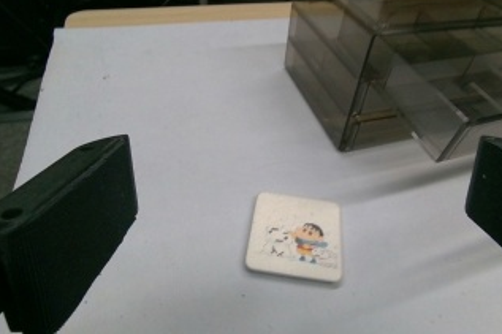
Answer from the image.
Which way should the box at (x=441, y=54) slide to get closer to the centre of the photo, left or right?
left
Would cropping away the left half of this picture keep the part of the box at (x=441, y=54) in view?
yes
